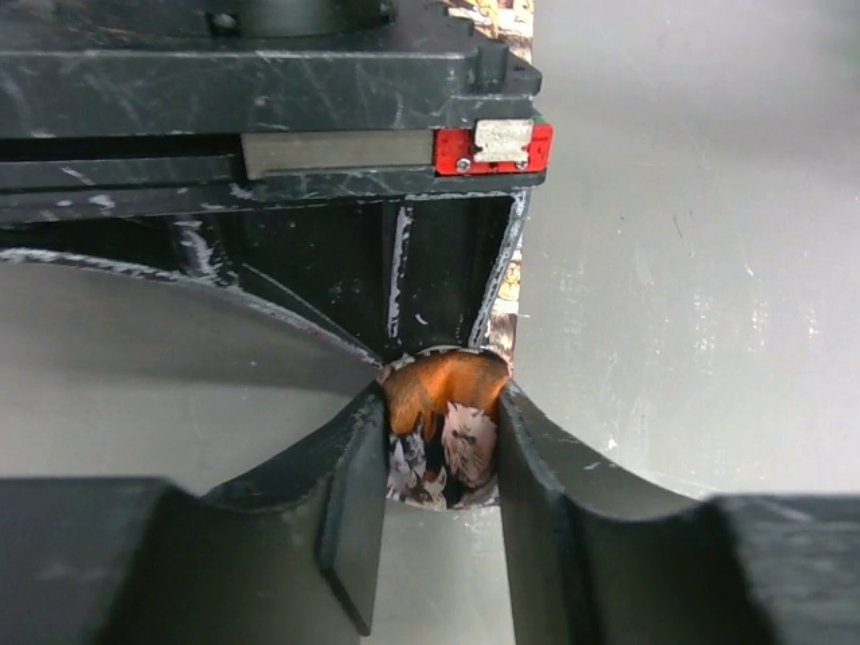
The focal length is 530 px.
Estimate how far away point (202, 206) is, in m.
0.085
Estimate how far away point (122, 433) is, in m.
0.145
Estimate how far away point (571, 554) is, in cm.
5.8
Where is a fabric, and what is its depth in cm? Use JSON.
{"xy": [444, 390], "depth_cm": 13.3}
